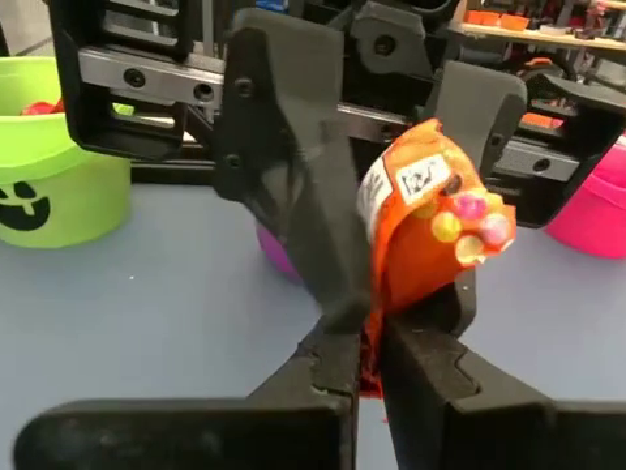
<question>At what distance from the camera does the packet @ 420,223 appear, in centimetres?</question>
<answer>8.0 cm</answer>
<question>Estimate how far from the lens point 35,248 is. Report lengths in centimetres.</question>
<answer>34.6 cm</answer>
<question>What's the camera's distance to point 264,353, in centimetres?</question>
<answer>28.5 cm</answer>
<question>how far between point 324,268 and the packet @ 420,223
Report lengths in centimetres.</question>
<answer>2.2 cm</answer>
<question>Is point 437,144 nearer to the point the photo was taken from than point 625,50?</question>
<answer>yes</answer>
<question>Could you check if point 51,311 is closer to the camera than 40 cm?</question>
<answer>yes</answer>
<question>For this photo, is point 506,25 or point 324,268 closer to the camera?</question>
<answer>point 324,268</answer>
